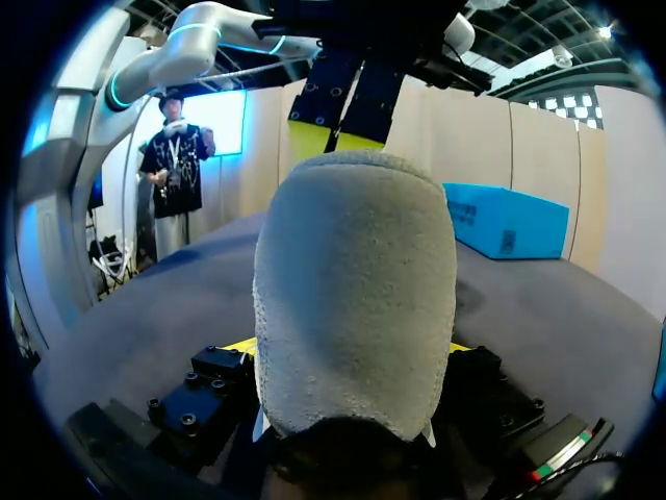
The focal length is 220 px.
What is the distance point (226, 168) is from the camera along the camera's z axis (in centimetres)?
163.2

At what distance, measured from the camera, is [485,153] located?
1463 mm

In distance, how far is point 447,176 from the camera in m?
1.623

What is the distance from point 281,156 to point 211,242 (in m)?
1.596

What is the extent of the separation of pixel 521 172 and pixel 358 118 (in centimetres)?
213.5

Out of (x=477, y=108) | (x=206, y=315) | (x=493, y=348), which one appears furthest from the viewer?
(x=477, y=108)

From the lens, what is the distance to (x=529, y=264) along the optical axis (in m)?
0.339

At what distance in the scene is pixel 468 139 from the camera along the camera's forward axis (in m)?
1.467

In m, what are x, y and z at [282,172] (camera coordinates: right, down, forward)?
(-0.578, -0.744, 1.784)

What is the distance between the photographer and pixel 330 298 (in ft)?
0.173

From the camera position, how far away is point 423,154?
5.263 feet

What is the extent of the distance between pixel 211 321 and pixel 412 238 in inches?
7.82

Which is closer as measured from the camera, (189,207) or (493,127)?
(189,207)

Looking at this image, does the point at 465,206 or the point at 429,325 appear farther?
the point at 465,206

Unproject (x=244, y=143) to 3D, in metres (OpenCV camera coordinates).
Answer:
(-0.929, -1.013, 1.617)

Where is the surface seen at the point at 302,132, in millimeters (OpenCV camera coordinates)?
(-20, -55, 86)

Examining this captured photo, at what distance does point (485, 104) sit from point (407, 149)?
0.932 m

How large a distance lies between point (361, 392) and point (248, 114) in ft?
7.212

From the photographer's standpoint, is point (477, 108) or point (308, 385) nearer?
point (308, 385)

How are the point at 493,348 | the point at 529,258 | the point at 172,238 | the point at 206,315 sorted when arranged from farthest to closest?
the point at 172,238
the point at 529,258
the point at 206,315
the point at 493,348

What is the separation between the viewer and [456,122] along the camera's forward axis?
1.454 metres

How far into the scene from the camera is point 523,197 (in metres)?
0.321

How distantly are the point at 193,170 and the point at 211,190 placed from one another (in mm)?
524
